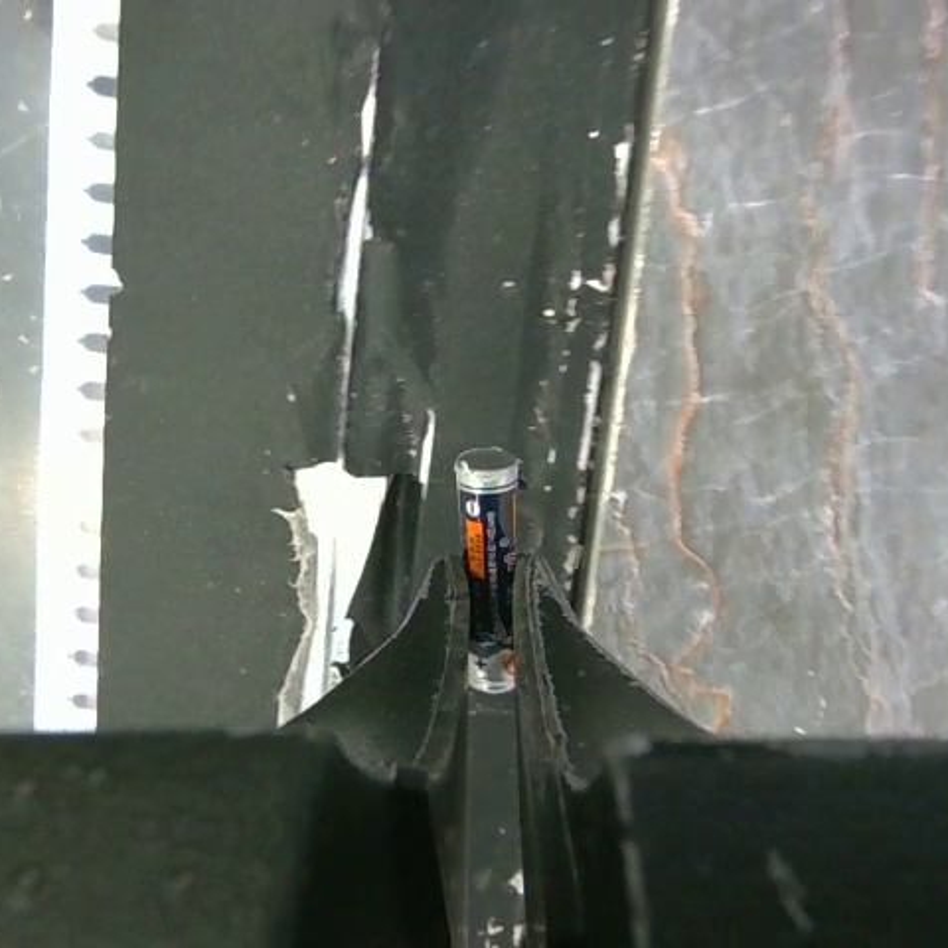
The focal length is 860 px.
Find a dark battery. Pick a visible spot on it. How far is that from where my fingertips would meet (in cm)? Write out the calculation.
Where the fingertips would meet: pixel (495, 575), depth ≈ 14.9 cm
Dark battery: pixel (486, 469), depth ≈ 13.3 cm
Forward = object depth - fingertip depth = 13.3 - 14.9 = -1.6 cm
Right of the fingertips ≈ -0.1 cm
Down from the fingertips ≈ -1.8 cm
Distance = √(forward² + right² + down²) = √((-1.6)² + (-0.1)² + (-1.8)²) = 2.4 cm
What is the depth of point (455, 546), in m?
0.210
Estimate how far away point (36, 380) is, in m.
0.191
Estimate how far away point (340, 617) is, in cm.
20.8
